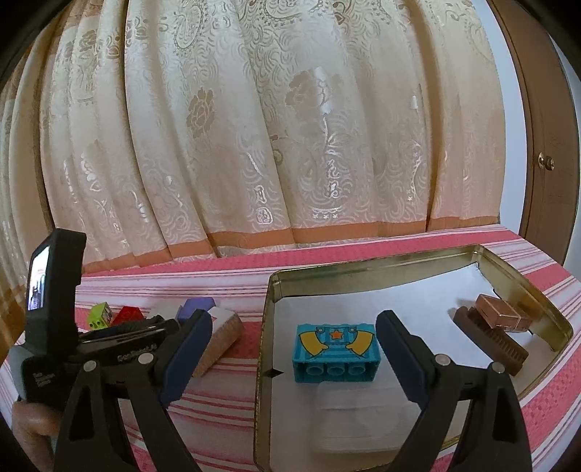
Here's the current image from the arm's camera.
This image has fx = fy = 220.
* **the surface at <326, 177> z distance from camera:** 349 mm
* **camera depth of the surface at <243, 306>:** 273 mm
* **depth to the surface at <207, 244>:** 396 mm
* **farther object (the surface at <445, 151> | the surface at <323, 381>):** the surface at <445, 151>
